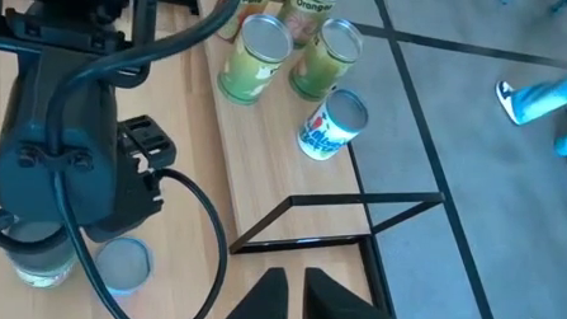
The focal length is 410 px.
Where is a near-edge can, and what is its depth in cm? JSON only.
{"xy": [332, 50], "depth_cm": 54.2}
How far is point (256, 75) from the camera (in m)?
0.521
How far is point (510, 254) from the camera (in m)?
1.967
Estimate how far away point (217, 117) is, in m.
0.566
